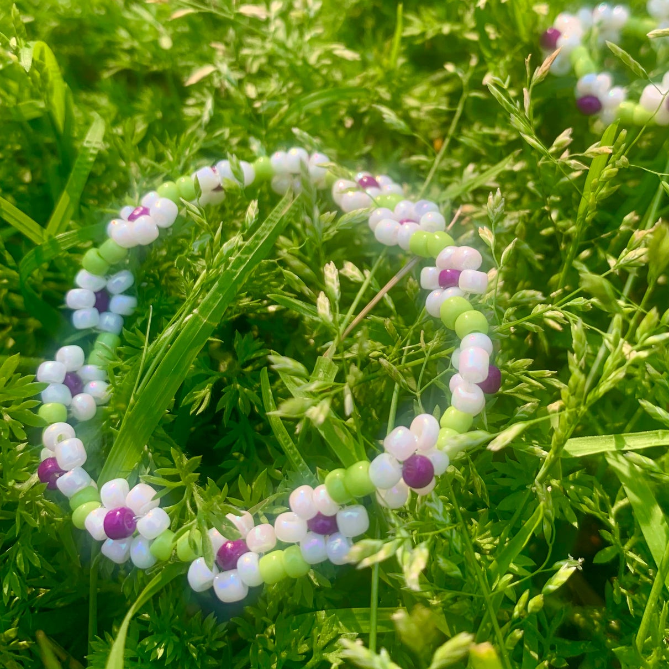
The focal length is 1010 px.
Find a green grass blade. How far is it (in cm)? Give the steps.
Location: (190, 346)
Edge pixels: (100, 484), (289, 194)
Span in the image = √((289 − 100)² + (484 − 194)²) = 346 px
Actual span ≈ 4.4 cm
Distance = focal length × actual span ÷ span in the image = 1010 × 4.4 ÷ 346 = 12.8 cm
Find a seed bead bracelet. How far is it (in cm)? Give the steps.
Location: (310, 505)
Edge pixels: (72, 514), (478, 253)
Span in the image = √((478 − 72)² + (514 − 253)²) = 483 px
Actual span ≈ 6.2 cm
Distance = focal length × actual span ÷ span in the image = 1010 × 6.2 ÷ 483 = 13.0 cm
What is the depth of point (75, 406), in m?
0.136
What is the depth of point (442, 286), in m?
0.137
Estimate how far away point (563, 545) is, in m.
0.137
